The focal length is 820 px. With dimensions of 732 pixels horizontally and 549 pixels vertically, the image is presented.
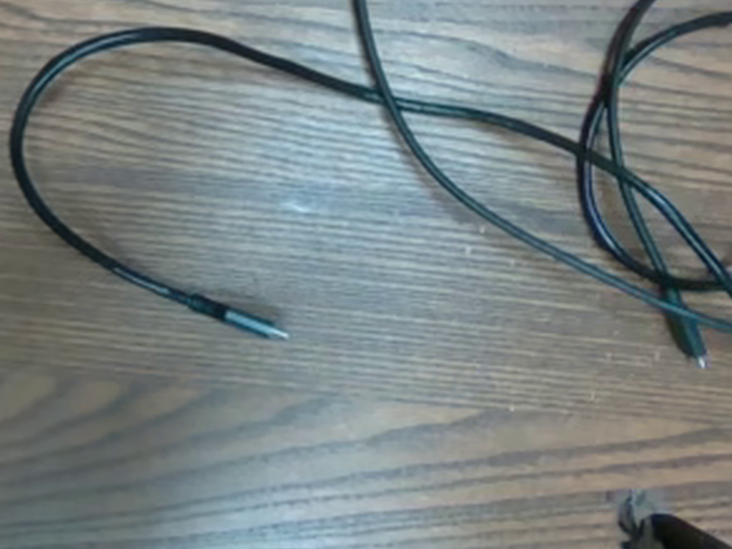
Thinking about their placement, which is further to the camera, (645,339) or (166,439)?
(645,339)

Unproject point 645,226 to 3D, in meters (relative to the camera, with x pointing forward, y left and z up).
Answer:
(0.375, -0.119, 0.021)

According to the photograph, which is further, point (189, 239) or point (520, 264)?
point (520, 264)

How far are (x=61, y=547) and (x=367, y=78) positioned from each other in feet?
0.79

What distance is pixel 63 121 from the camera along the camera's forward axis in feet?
1.06

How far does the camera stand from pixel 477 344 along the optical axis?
1.207 ft

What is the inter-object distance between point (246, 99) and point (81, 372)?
0.445 feet

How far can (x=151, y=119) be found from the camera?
1.084 feet

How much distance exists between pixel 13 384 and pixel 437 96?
0.716 ft

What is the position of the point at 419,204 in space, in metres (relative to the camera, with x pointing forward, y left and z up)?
(0.357, -0.022, 0.030)

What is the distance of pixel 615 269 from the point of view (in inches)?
14.86

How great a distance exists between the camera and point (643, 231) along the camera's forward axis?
37.4 centimetres

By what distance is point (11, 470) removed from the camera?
1.091 ft

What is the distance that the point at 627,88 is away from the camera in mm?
370

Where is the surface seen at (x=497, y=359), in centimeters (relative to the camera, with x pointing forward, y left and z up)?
(37.0, -5.6, -3.7)

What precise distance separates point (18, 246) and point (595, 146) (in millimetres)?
251

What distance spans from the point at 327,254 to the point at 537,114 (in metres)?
0.11

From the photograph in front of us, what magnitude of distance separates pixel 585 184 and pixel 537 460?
4.85 inches

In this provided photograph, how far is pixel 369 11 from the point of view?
1.131 feet

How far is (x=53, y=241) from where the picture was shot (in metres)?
0.33

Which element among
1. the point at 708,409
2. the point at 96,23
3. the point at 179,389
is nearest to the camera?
the point at 96,23

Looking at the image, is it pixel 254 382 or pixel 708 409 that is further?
pixel 708 409

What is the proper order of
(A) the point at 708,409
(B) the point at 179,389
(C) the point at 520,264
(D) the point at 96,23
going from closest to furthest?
1. (D) the point at 96,23
2. (B) the point at 179,389
3. (C) the point at 520,264
4. (A) the point at 708,409
